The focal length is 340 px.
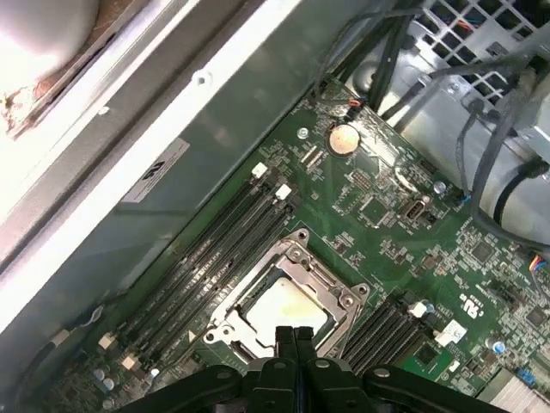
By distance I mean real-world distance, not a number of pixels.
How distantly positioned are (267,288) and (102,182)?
0.16 meters

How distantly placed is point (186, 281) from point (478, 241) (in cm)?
20.2

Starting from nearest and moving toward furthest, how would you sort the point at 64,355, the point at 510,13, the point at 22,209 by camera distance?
the point at 22,209, the point at 510,13, the point at 64,355

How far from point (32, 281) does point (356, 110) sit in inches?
7.77

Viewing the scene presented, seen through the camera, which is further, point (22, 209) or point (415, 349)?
point (415, 349)

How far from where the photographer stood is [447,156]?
0.808ft

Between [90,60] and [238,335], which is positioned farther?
[90,60]

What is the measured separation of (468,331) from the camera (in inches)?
9.15

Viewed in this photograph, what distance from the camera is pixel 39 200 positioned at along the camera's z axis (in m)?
0.08

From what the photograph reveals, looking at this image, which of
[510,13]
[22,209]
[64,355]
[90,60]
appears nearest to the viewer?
[22,209]

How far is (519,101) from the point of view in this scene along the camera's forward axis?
0.16m

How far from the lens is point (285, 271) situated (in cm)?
22.5

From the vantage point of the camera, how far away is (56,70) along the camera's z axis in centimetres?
24.7

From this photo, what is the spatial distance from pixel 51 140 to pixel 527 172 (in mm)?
352

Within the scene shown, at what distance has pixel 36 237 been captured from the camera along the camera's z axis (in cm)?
8.5

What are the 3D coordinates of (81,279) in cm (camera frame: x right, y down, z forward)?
(-8.4, 3.0, 14.8)

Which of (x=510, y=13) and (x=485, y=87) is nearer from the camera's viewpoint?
(x=510, y=13)

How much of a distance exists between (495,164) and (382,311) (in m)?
0.14

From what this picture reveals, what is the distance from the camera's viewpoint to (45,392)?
0.23 m

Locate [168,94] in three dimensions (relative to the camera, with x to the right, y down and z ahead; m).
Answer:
(-0.026, -0.029, 0.085)

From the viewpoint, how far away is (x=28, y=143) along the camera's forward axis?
259 mm

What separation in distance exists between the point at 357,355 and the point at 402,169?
0.13m

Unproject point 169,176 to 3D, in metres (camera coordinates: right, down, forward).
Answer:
(-0.042, -0.014, 0.139)
